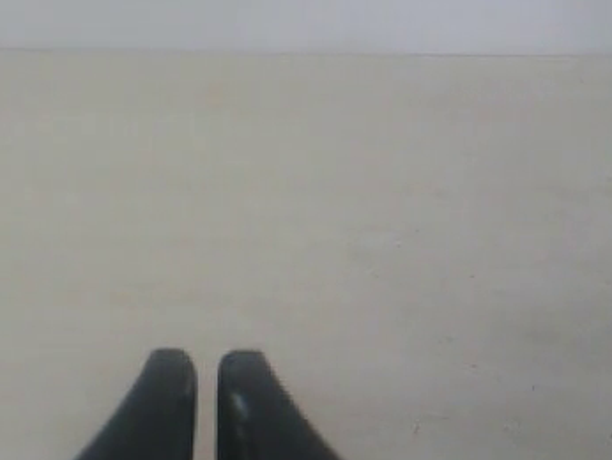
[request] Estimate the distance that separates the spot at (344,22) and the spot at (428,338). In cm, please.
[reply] 33.1 centimeters
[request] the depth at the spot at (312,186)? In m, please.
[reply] 0.503 meters
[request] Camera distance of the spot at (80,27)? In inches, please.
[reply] 26.0 inches
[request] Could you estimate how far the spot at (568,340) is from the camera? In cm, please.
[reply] 39.4 centimeters
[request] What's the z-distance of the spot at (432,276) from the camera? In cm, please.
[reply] 43.2 centimeters
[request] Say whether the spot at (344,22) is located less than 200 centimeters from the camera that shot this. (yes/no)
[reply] yes
